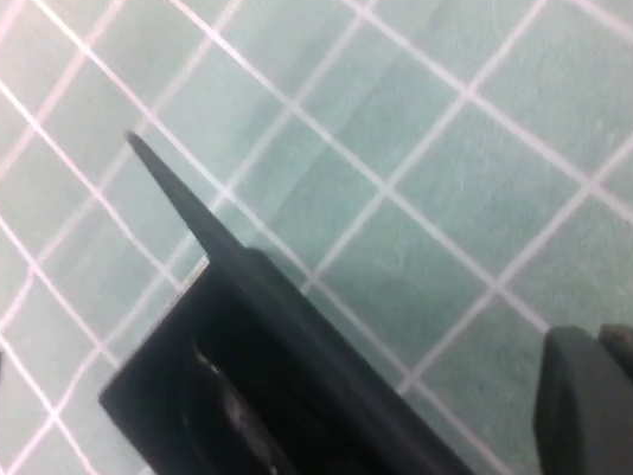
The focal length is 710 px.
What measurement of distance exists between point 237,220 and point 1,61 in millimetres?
149

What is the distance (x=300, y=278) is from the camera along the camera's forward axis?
247mm

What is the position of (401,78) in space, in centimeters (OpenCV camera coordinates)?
(2.8, -5.3, 24.0)

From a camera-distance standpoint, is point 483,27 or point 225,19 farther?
point 225,19

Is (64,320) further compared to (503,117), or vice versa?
(64,320)

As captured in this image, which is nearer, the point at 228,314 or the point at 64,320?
the point at 228,314

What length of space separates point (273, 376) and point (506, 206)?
88 mm

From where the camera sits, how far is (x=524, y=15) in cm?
22.4

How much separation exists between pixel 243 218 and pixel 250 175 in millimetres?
16

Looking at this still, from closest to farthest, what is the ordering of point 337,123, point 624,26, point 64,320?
point 624,26 < point 337,123 < point 64,320

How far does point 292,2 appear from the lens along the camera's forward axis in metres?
0.262

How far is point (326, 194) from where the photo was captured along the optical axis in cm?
24.6

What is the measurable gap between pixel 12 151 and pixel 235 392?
0.552 ft

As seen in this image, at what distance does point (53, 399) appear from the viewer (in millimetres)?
289

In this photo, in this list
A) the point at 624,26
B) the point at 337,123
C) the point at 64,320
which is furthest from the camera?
the point at 64,320

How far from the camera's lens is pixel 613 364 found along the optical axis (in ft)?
0.328

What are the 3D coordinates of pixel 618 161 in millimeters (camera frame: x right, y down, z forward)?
(87, -22, 207)

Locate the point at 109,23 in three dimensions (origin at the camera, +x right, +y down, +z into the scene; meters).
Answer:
(-0.086, -0.089, 0.299)

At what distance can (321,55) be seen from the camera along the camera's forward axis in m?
0.254

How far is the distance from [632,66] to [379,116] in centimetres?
7.7

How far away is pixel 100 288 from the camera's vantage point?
28.5 centimetres

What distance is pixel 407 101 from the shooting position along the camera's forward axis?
0.238 meters

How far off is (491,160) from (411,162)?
0.084 feet
